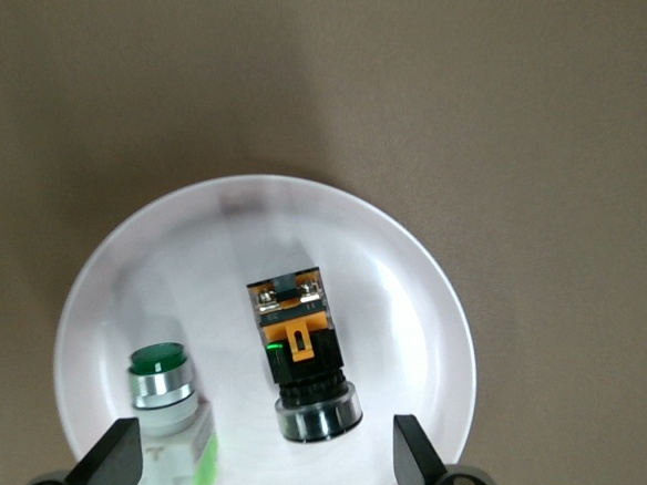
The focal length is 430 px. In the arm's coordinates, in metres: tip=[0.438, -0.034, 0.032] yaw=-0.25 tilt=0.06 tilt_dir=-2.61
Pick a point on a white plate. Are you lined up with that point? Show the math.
White plate: at (165, 279)
Going straight down, the gripper lands at: (274, 384)
Offset right in the picture: about -0.046 m
Offset up in the picture: about 0.050 m
Picture right, in the arm's axes = (cos(yaw), sin(yaw)) = (cos(-0.25), sin(-0.25)) = (0.969, -0.247)
Picture up, in the arm's axes = (-sin(yaw), cos(yaw)) = (0.247, 0.969)
Move = offset right * picture right + offset up * picture up = -0.046 * (0.969, -0.247) + 0.050 * (0.247, 0.969) = (-0.032, 0.060) m
Target = tip + move = (0.438, -0.034) + (-0.032, 0.060) = (0.406, 0.026) m
Length of the move = sqrt((-0.032)^2 + 0.060^2) = 0.068 m
Lined up (within 0.02 m)? 0.068 >= 0.02, so no
